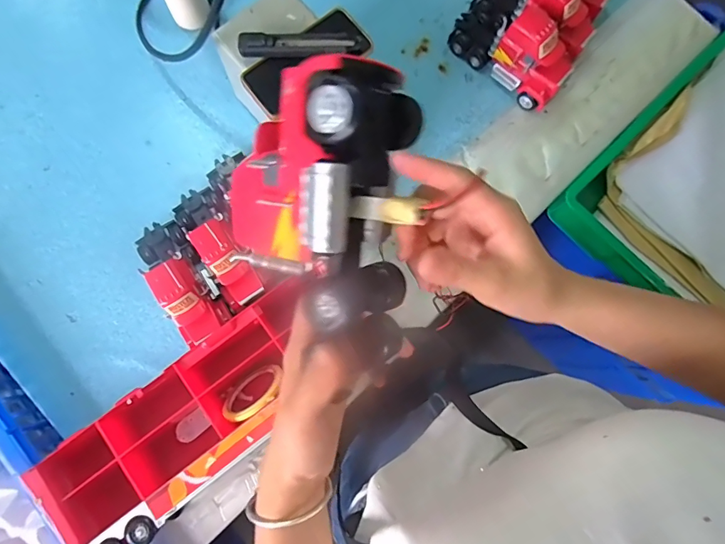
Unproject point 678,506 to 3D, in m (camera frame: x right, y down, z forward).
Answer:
(0.138, 0.103, 0.202)

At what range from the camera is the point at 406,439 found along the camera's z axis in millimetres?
484

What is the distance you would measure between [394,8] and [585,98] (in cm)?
36.1

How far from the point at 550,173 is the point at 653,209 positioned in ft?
0.849

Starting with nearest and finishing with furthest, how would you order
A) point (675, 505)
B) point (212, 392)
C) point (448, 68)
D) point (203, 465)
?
point (675, 505) → point (203, 465) → point (212, 392) → point (448, 68)

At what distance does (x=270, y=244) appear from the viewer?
27.7 cm

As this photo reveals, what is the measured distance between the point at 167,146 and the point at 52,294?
0.298 meters

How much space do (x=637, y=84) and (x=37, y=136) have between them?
101.4 centimetres

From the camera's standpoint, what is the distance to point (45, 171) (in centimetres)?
70.7

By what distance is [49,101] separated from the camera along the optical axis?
0.730m

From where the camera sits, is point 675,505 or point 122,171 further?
point 122,171

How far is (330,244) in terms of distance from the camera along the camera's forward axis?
24.7cm

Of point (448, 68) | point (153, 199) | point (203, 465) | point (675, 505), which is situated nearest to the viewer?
point (675, 505)

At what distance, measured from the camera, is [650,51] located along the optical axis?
2.568ft

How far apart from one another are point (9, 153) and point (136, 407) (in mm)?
490

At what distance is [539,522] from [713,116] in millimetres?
816

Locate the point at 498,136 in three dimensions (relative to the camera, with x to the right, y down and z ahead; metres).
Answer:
(0.225, -0.225, 0.752)

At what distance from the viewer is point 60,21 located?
0.760 m

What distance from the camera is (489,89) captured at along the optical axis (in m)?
0.770

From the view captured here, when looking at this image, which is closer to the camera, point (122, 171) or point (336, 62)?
point (336, 62)

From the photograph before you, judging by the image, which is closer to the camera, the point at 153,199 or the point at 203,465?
the point at 203,465

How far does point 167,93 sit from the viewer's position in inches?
29.28

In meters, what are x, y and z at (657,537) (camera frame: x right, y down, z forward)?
(0.124, 0.112, 0.194)
